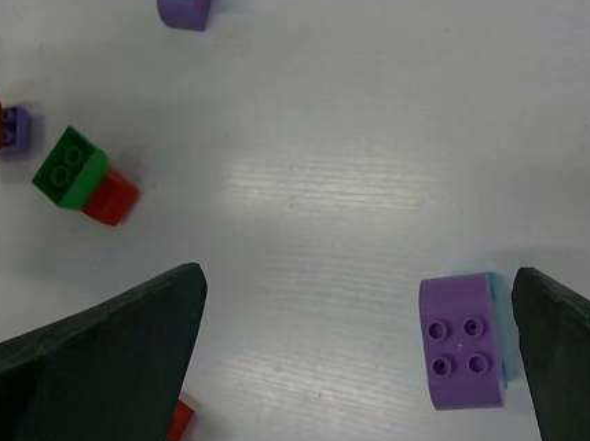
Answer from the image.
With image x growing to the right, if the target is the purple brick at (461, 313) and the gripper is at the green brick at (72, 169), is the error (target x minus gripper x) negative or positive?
Positive.
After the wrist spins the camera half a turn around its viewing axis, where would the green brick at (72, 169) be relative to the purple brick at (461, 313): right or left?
Right.
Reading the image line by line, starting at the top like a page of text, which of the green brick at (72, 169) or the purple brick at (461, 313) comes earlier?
The green brick.
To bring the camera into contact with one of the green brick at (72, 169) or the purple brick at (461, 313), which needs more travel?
The green brick.
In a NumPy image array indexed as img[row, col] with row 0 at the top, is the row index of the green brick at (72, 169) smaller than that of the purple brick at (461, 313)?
Yes.
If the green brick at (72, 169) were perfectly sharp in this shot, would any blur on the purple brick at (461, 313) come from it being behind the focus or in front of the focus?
In front of the focus.
